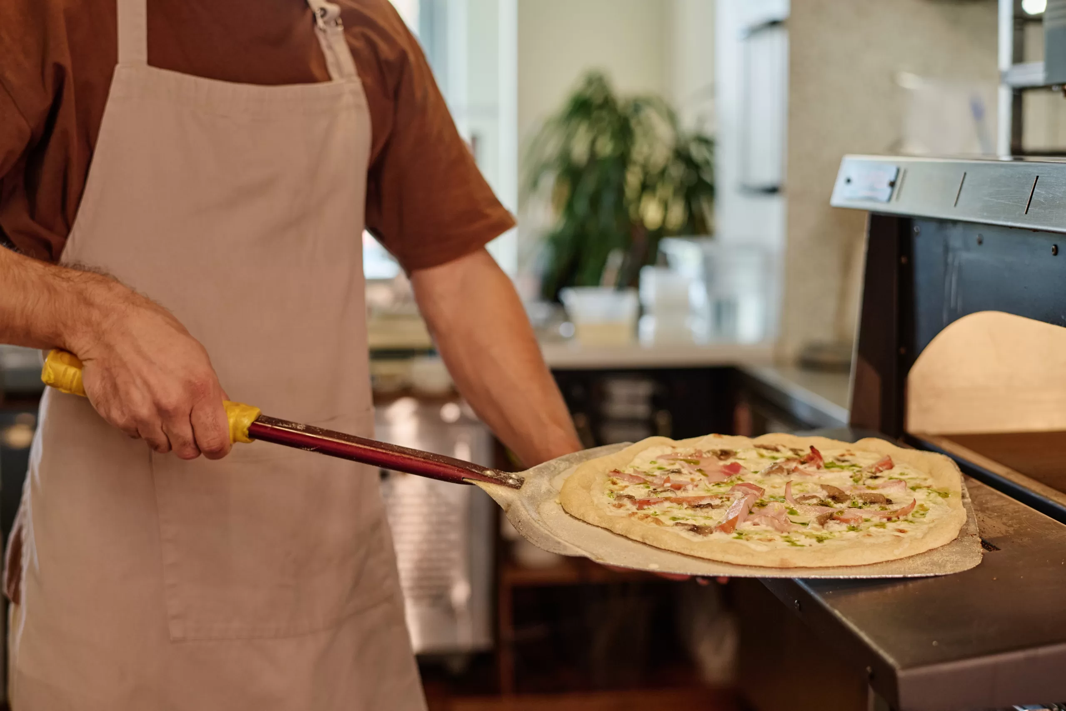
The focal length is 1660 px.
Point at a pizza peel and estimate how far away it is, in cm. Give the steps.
Position in the image: (539, 498)
Opposite edges: (41, 376), (968, 568)
Size in pixels = √((968 − 41)² + (568 − 376)²) = 947 px
True size ≈ 69.6 cm
Depth = focal length × true size / size in pixels = 1660 × 69.6 / 947 = 122.0 cm
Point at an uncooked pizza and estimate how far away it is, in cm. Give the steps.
Position in the image: (774, 499)
Opposite edges: (560, 492), (962, 509)
Size in pixels = √((962 − 560)² + (509 − 492)²) = 402 px
True size ≈ 31.3 cm
Depth = focal length × true size / size in pixels = 1660 × 31.3 / 402 = 129.2 cm
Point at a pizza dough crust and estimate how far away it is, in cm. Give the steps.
Position in the image: (776, 555)
Opposite edges: (559, 498), (965, 514)
Size in pixels = √((965 − 559)² + (514 − 498)²) = 406 px
True size ≈ 29.2 cm
Depth = focal length × true size / size in pixels = 1660 × 29.2 / 406 = 119.4 cm
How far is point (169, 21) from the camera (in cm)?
136.9
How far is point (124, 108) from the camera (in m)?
1.338
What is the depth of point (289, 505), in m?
1.438
